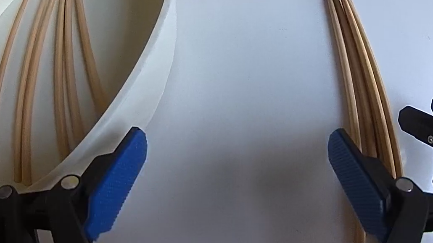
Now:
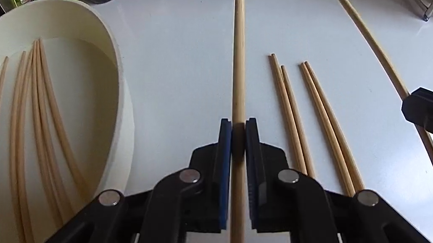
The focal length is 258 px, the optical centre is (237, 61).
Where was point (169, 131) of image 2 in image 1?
[214, 50]
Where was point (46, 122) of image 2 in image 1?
[69, 36]
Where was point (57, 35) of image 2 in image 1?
out of view
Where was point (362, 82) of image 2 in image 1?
[419, 28]
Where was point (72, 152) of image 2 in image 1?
[95, 67]
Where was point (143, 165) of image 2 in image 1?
[179, 88]
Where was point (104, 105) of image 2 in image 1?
[142, 17]
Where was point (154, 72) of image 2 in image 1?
out of view
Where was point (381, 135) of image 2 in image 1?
out of view
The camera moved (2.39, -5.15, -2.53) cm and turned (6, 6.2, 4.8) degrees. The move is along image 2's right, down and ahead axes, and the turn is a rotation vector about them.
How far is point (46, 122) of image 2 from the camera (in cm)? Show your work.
Same point in image 1: (69, 36)
Lens distortion: too large to triangulate
Depth ≈ 20.2 cm
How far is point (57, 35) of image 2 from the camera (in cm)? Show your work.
Same point in image 1: out of view, so can't triangulate
Depth ≈ 26.5 cm
